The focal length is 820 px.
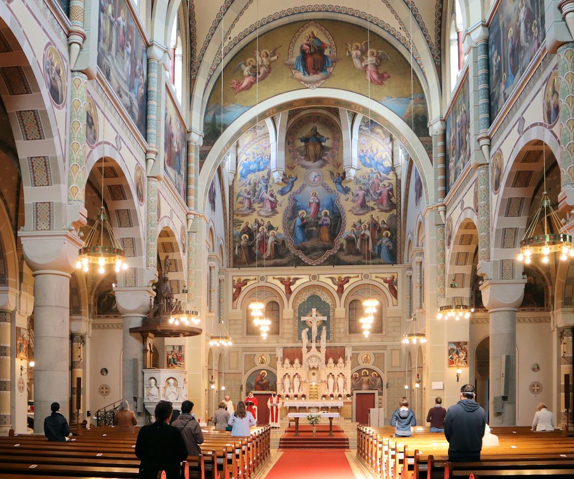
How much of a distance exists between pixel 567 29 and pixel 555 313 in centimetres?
1760

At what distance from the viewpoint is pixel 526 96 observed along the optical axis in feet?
52.7

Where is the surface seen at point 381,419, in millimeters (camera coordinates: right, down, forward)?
(3774, 7169, 32753)

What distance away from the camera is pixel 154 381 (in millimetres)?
20933

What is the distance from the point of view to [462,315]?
75.6 feet

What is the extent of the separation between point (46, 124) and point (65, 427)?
15.4ft

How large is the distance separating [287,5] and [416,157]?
7.02m

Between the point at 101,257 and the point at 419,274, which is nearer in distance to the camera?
the point at 101,257

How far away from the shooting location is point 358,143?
4084 cm

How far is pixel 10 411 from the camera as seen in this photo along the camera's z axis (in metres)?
20.3

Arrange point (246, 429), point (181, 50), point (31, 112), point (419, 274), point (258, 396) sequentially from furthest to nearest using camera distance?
point (258, 396) > point (419, 274) > point (181, 50) > point (246, 429) > point (31, 112)

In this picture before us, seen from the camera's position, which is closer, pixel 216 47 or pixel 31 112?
pixel 31 112

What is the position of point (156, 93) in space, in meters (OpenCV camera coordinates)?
(-3.39, -3.79, 21.14)

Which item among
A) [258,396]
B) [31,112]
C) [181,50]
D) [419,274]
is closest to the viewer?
[31,112]

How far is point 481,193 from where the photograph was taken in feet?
65.2

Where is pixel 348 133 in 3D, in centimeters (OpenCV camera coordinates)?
(307, -527, 4033)

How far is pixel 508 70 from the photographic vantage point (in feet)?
58.5

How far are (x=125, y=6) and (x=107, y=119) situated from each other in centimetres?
337

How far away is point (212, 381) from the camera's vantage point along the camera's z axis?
114 feet

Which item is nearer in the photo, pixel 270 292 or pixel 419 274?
pixel 419 274

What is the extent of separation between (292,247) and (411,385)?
8.97 m

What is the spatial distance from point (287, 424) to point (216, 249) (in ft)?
27.5

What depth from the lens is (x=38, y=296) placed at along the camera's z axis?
13.6 m
